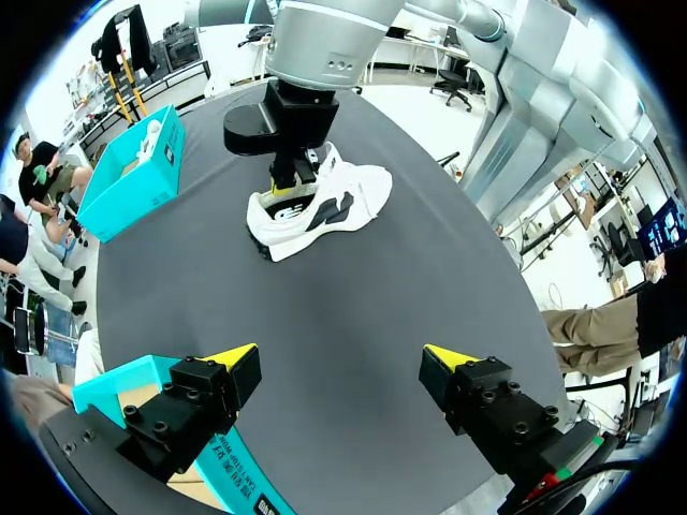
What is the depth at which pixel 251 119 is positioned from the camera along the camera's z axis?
7.43 inches

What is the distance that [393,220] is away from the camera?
1.439 ft

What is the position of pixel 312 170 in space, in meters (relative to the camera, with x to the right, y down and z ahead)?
(-0.033, -0.106, 0.243)

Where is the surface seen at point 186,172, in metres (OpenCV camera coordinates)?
(-0.423, -0.247, 0.474)

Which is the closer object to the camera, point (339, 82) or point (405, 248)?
point (339, 82)

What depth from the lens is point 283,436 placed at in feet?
0.877

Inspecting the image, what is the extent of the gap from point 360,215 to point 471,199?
61.9 cm

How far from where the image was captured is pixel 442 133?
1.857m

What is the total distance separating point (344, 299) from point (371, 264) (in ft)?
0.266

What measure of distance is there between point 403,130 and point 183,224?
648 mm

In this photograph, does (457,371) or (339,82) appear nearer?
(457,371)

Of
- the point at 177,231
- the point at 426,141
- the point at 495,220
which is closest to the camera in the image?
the point at 177,231

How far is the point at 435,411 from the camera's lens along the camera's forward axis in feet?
0.967

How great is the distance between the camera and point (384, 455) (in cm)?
26.1

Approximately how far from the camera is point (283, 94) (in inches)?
6.64

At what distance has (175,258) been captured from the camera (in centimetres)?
37.4

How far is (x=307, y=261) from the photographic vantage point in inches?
15.39

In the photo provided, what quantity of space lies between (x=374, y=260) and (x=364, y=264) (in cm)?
2.0

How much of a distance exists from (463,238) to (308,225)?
323 millimetres

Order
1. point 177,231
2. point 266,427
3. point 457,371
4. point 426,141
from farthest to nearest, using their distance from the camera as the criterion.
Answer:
point 426,141, point 177,231, point 266,427, point 457,371

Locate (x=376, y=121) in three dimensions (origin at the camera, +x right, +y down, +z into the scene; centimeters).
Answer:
(10.6, -43.4, 59.5)

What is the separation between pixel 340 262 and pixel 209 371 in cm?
33.5

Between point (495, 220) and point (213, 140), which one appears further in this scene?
point (495, 220)
